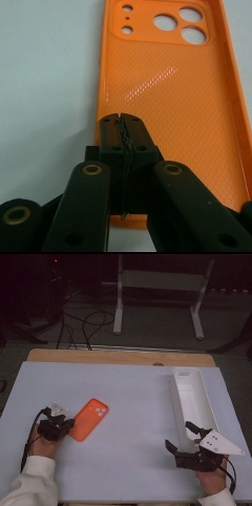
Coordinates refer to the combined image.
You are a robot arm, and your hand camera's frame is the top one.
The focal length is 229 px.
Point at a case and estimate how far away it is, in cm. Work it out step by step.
Pixel: (174, 94)
Edges: (97, 105), (245, 105)
Span in pixels = 245 − 97 = 148 px
Physical span ≈ 8.1 cm
Depth = focal length × physical span ÷ span in pixels = 229 × 8.1 ÷ 148 = 12.5 cm
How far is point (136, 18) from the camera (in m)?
0.15
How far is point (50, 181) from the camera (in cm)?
10.7
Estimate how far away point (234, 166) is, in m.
0.11
